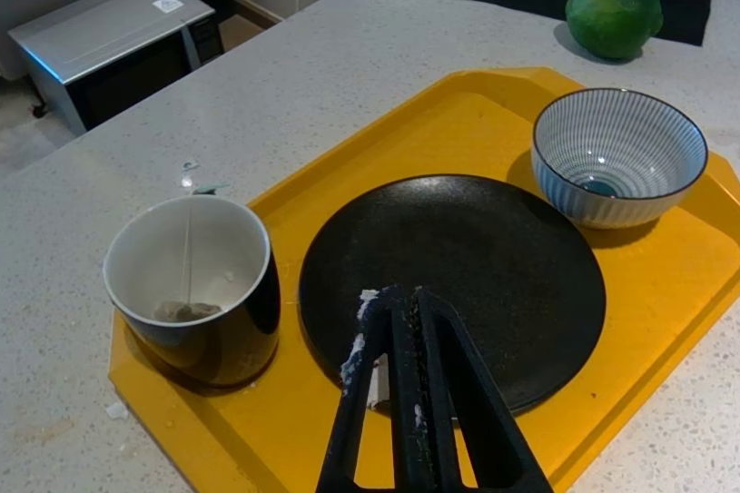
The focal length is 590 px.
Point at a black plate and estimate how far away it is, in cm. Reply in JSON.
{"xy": [452, 244], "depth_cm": 42.9}
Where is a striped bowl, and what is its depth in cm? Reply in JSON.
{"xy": [616, 155], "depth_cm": 45.4}
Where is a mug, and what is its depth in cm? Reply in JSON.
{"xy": [192, 288], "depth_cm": 37.2}
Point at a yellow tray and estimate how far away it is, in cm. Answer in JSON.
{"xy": [688, 261], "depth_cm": 42.2}
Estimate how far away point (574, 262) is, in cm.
40.6
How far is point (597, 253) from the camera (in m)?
0.43
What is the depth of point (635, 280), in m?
0.41
